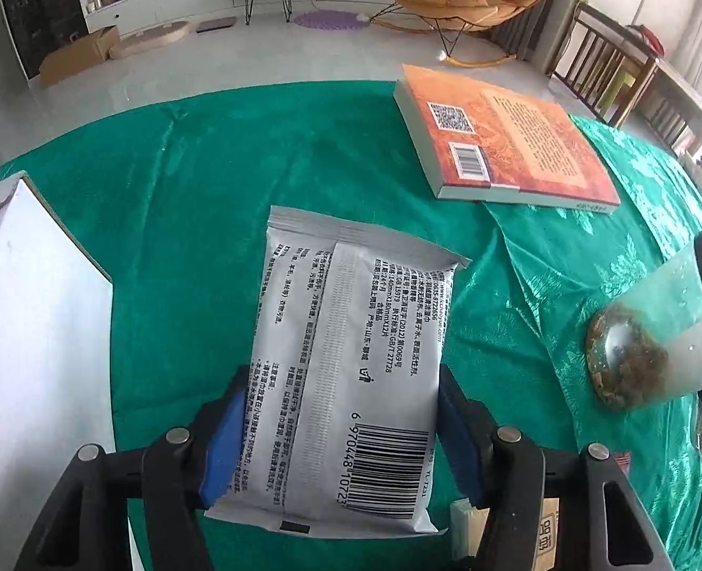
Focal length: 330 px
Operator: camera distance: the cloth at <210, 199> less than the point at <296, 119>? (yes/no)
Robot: Yes.
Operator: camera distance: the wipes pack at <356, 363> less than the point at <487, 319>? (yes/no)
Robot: Yes.
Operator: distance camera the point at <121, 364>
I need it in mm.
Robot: Approx. 143 millimetres.
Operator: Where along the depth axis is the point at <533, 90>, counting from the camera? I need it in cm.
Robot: Approx. 144.9 centimetres.
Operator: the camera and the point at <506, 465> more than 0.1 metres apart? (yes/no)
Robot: No.
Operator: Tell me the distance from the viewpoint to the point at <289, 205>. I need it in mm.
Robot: Approx. 200 millimetres.
